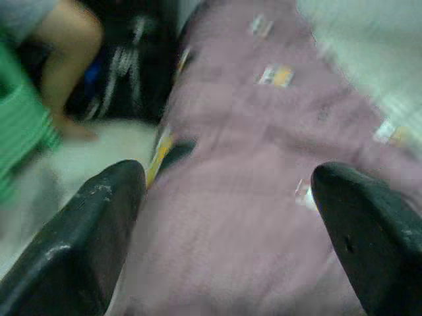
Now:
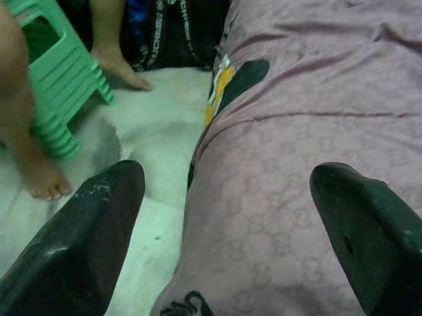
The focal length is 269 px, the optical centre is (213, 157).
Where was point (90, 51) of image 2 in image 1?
[41, 102]
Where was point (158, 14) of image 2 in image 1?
[111, 76]
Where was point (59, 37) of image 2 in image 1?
[13, 88]
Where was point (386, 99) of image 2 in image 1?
[266, 174]
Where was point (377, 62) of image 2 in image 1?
[265, 148]
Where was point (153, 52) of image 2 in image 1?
[103, 107]
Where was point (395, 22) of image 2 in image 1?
[280, 120]
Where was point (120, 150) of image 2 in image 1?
[62, 197]
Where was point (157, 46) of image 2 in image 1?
[108, 102]
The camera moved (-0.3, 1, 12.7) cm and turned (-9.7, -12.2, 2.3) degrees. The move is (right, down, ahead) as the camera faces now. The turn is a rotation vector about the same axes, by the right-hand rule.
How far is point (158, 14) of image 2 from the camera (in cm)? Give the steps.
Same point in image 1: (111, 76)
Lens distortion: small
Without the rotation = (111, 76) rotated by (9.7, 12.2, -2.3) degrees = (164, 33)
Parallax in y = 33 − 14 = 19 px
Pixels from centre = 33 − 157 = -124 px
Depth = (focal length × move down − pixels from centre × move ahead) ÷ parallax = (269 × 1 − (-124) × 12.7) ÷ 19 = (269 − (-1574.8)) ÷ 19 = 1843.8 ÷ 19 = 97.0 cm
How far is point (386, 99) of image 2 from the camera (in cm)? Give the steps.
Same point in image 1: (266, 174)
Lens distortion: small
Without the rotation = (266, 174) rotated by (9.7, 12.2, -2.3) degrees = (329, 124)
Parallax in x = 329 − 386 = -57 px
Pixels from centre = 329 − 213 = 116 px
Depth = (focal length × move right − pixels from centre × move ahead) ÷ parallax = (269 × (-0.3) − 116 × 12.7) ÷ (-57) = (-80.7 − 1473.2) ÷ (-57) = -1553.9 ÷ (-57) = 27.3 cm
